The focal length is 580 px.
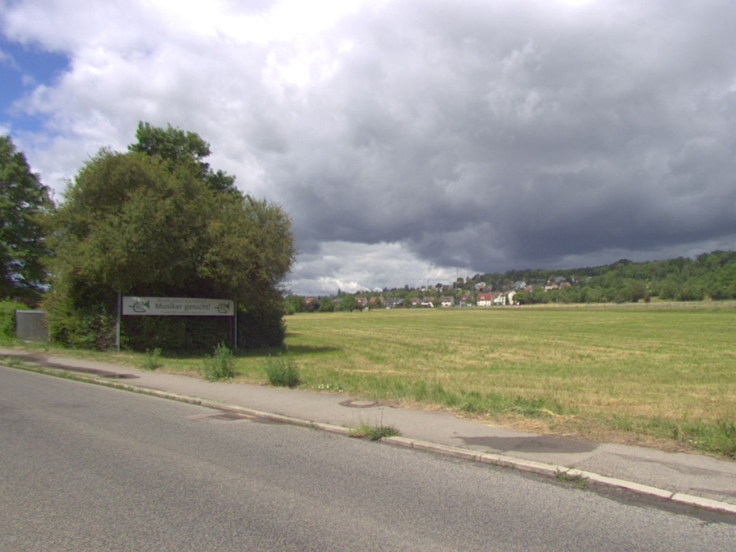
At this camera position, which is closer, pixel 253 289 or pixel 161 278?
pixel 161 278

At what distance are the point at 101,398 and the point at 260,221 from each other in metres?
15.8

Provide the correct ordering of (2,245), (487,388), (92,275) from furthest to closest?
(2,245) > (92,275) > (487,388)

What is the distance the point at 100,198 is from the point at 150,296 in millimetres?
4116

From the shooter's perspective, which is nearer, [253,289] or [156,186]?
[156,186]

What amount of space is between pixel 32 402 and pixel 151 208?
12787 millimetres

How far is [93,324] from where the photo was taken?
77.1 feet

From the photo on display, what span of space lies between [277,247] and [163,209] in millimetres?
5577

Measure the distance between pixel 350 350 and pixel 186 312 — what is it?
9315mm

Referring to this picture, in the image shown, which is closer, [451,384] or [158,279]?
[451,384]

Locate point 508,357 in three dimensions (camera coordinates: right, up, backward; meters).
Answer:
(6.10, -3.44, -24.48)

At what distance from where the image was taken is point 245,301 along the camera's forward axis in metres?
25.4

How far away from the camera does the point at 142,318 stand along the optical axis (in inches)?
931

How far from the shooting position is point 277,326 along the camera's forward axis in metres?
28.4

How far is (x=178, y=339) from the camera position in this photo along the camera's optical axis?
81.5 feet

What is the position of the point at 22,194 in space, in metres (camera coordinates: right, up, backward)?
(-24.86, 5.64, -43.86)

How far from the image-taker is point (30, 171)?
45.7 metres

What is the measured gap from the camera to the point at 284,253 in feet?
93.6

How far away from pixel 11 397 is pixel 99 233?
1127cm

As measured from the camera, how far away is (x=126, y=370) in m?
17.0

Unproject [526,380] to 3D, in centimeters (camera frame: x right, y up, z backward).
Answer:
(358, -229, -1270)

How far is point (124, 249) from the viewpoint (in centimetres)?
2202

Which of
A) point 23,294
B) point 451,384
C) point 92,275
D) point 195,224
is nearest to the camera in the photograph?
point 451,384
